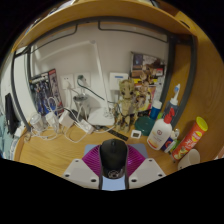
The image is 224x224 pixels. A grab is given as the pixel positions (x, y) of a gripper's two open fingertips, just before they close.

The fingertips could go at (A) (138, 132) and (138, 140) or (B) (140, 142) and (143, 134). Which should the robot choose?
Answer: A

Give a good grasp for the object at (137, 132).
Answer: [[130, 132], [141, 138]]

